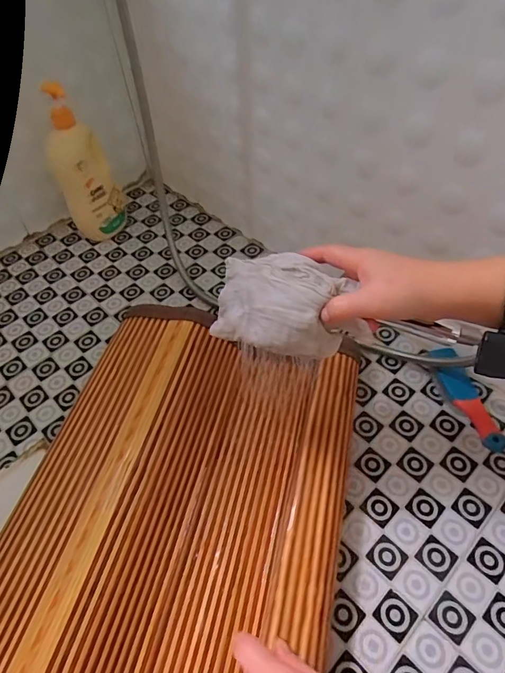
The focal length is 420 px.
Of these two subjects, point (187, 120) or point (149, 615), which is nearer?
point (149, 615)

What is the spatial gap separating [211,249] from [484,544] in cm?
62.7

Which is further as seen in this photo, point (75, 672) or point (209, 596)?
point (209, 596)

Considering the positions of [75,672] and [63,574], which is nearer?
[75,672]

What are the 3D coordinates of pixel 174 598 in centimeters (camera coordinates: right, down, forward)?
(-8.1, 27.3, 44.1)

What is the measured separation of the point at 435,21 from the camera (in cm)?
38.8

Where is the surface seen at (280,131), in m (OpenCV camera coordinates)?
(0.039, -0.285, 0.588)

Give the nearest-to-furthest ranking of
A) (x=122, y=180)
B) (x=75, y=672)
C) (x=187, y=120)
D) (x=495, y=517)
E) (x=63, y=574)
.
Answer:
1. (x=75, y=672)
2. (x=63, y=574)
3. (x=495, y=517)
4. (x=187, y=120)
5. (x=122, y=180)

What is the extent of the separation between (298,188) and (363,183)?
0.115 metres

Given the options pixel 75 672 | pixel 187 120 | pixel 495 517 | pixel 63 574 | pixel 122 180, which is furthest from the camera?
pixel 122 180

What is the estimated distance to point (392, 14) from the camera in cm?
41.9

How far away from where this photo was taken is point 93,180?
0.761 meters

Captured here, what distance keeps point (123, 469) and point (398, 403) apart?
366 millimetres

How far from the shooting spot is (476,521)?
48.3 centimetres

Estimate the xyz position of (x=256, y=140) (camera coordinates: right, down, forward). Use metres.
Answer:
(0.007, -0.294, 0.635)

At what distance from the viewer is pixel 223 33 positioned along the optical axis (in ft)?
1.944

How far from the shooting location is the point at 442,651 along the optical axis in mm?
410

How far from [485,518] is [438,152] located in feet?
1.341

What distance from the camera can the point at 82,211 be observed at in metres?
0.800

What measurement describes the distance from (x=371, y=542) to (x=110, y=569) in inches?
11.08

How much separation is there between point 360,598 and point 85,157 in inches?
30.71

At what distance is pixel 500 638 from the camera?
16.30 inches

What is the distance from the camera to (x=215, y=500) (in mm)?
502
